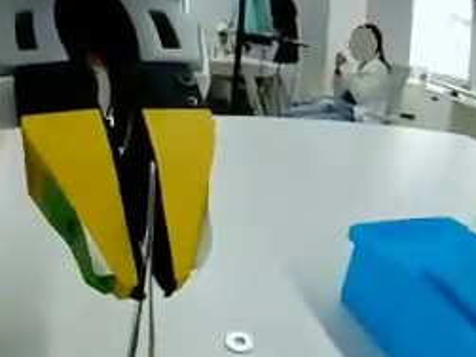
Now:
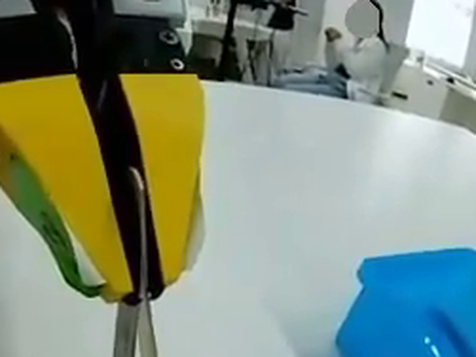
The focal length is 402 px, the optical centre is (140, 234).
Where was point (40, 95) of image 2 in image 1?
moved
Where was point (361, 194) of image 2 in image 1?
[362, 196]
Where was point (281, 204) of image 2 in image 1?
[292, 207]
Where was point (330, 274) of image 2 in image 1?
[337, 254]
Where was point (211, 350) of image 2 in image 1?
[243, 308]
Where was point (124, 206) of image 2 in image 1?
moved
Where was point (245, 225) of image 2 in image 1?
[263, 223]
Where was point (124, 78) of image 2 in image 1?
moved
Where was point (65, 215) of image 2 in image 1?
moved
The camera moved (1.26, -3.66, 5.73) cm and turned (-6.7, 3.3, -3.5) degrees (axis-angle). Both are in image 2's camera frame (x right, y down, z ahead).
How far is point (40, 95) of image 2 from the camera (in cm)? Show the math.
Same point in image 1: it moved, so can't triangulate
Estimated depth ≈ 7.5 cm
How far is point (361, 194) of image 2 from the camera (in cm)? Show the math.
Same point in image 1: (362, 196)
Lens distortion: too large to triangulate
Estimated depth ≈ 35.7 cm
